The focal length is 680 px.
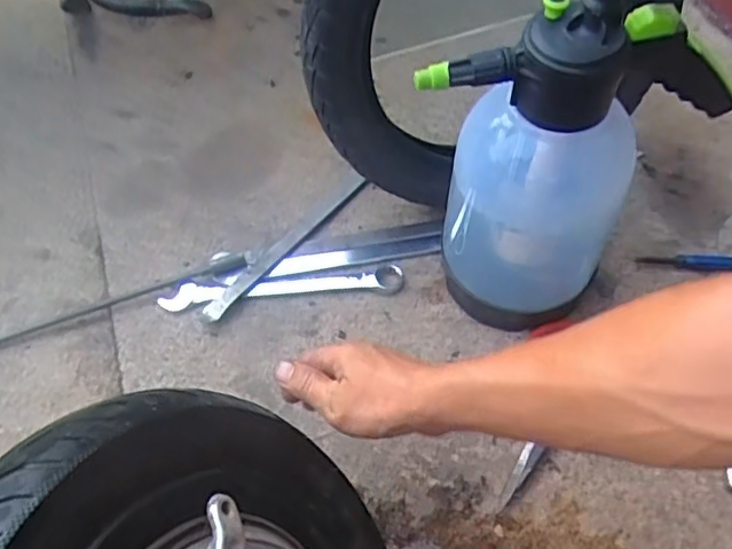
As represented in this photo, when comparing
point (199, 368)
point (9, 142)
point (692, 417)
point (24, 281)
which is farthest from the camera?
point (9, 142)

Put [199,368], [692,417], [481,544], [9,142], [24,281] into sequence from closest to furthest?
[692,417], [481,544], [199,368], [24,281], [9,142]

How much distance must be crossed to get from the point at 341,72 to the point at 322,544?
36.8 centimetres

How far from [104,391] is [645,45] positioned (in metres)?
0.541

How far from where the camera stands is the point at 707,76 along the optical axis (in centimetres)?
49.2

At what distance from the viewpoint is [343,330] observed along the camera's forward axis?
661mm

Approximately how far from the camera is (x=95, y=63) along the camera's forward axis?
885 mm

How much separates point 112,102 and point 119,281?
27.1cm

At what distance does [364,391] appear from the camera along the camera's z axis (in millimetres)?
443

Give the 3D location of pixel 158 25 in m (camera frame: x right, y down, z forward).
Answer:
(-0.273, -0.327, 0.896)

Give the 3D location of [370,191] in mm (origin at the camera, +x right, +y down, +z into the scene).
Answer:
(5, -88, 725)

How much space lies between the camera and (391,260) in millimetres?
694

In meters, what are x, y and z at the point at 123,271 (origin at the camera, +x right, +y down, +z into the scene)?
(-0.254, -0.004, 0.712)

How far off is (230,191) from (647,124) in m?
0.475

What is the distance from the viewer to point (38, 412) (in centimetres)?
63.8

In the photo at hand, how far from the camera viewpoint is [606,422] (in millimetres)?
345

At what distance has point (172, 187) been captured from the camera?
766mm

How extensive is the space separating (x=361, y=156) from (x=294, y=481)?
31.5 centimetres

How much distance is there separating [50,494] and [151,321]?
38.8cm

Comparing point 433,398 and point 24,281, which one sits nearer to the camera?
point 433,398

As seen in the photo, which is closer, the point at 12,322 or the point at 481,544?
the point at 481,544

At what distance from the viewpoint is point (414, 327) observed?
2.170 feet

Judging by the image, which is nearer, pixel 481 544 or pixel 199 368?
pixel 481 544
